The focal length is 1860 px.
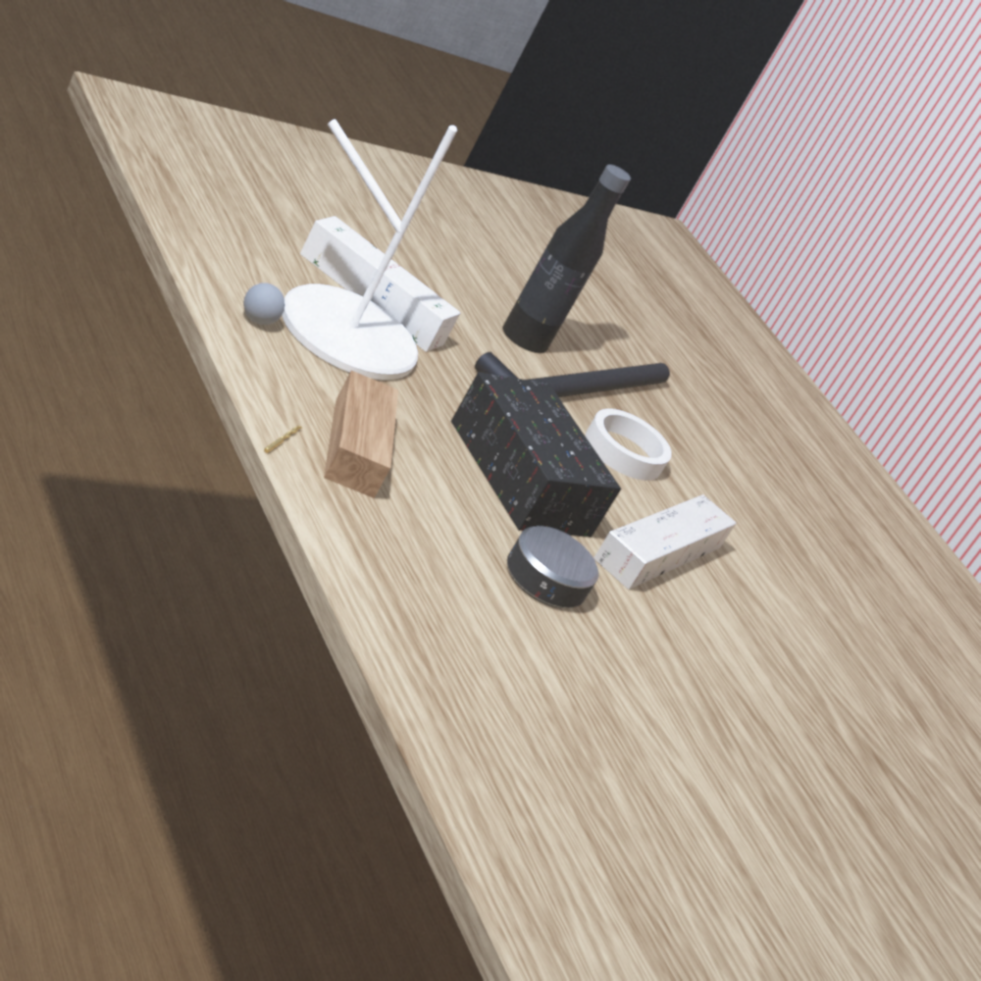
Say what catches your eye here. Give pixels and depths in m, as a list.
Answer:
- bottle (564, 268): 2.096 m

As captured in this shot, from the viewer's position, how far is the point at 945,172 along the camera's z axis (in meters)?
2.33

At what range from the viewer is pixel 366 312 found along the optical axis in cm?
201.1

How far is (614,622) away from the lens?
177.4cm

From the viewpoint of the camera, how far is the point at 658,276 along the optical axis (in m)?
2.52

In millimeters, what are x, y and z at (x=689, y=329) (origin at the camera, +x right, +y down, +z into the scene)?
(259, -211, 2425)

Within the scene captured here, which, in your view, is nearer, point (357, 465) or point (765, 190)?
point (357, 465)

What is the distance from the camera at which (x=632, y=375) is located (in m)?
2.17

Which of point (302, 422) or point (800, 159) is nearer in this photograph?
point (302, 422)

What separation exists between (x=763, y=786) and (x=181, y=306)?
2.463 feet

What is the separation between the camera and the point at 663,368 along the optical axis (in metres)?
2.23

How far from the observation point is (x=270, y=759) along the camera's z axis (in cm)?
280.6

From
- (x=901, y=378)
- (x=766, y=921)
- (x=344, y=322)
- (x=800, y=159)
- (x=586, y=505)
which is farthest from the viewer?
(x=800, y=159)

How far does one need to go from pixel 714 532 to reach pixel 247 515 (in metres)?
1.50

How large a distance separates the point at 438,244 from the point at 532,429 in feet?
1.60

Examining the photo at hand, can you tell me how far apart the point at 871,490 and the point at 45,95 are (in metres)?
2.59

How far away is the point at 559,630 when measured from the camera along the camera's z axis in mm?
1719

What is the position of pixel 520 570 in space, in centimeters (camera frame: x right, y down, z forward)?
(2.8, 7.5, 173.8)
